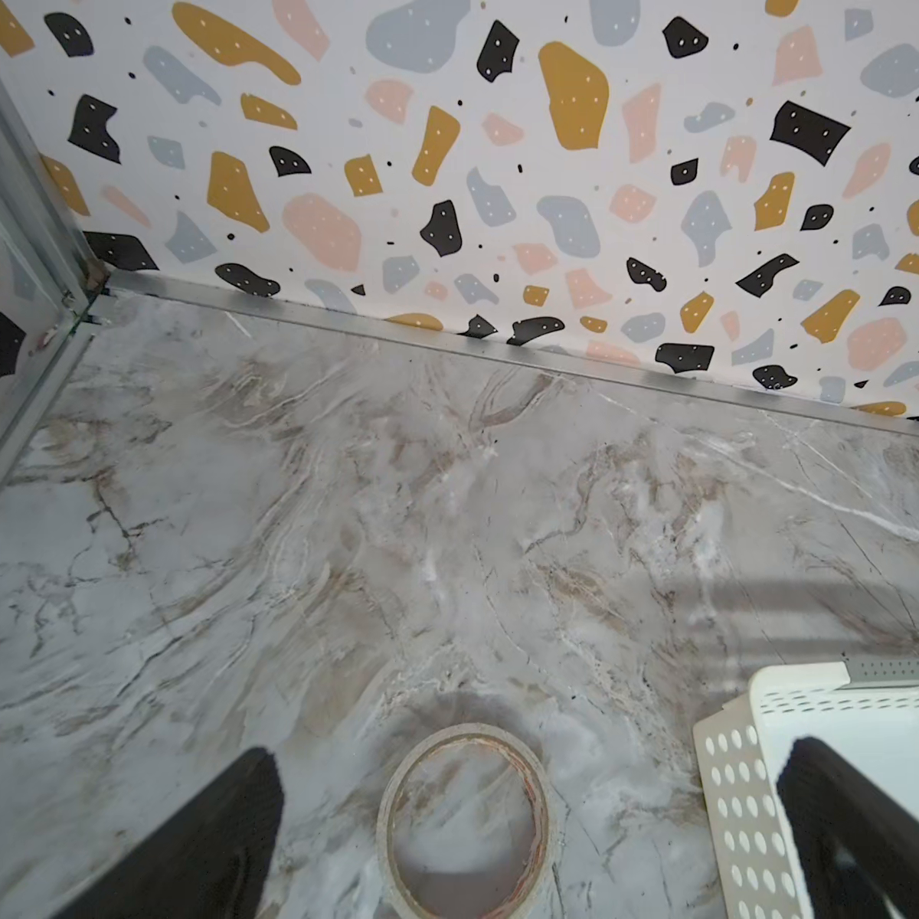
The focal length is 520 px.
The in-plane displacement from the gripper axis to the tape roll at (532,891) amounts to 0.3 centimeters right and 19.4 centimeters down.
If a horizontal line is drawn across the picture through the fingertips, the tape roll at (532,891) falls below it.
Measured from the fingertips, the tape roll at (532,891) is 21.0 centimeters away.
